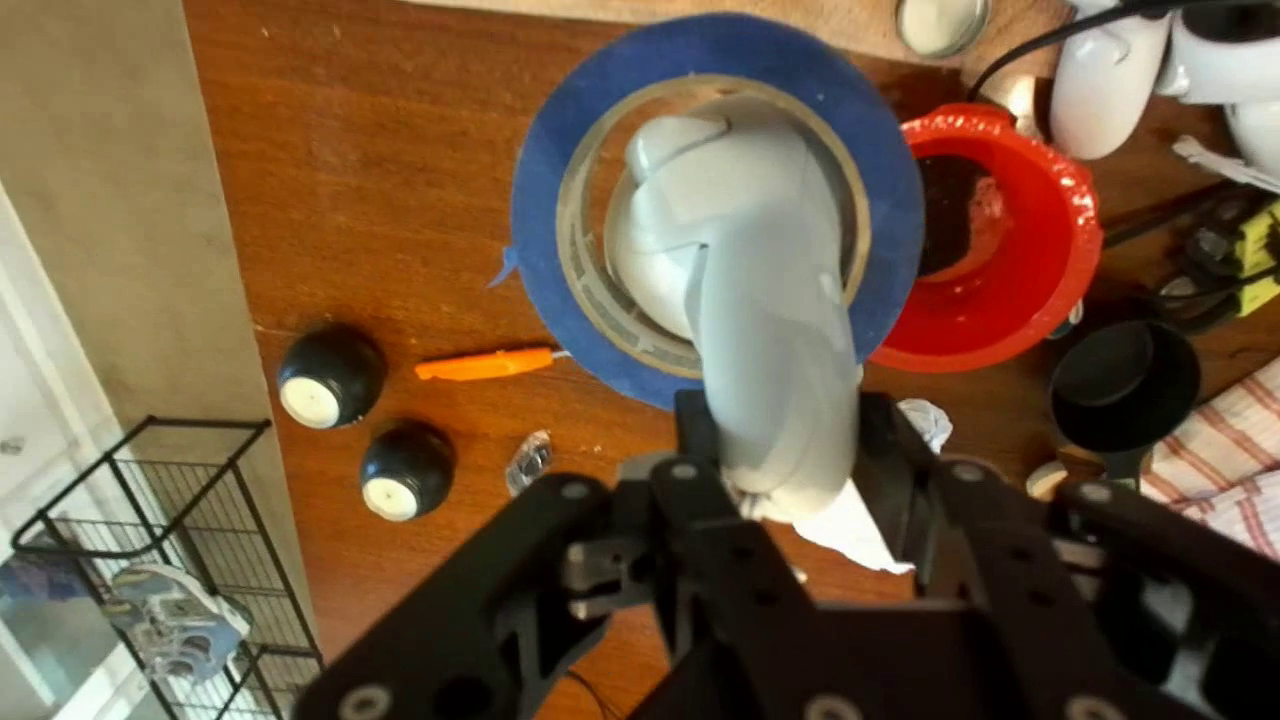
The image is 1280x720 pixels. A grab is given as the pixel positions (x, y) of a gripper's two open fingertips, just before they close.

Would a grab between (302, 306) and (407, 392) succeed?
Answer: No

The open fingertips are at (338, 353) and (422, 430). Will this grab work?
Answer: No

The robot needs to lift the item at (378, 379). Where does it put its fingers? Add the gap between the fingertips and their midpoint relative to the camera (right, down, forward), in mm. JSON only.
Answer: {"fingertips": [[281, 332], [386, 413]], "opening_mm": 88, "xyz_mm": [-217, 8, 512]}

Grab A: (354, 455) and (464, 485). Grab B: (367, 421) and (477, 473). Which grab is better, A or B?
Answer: A

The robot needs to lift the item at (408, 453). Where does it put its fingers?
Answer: [[357, 438], [461, 496]]

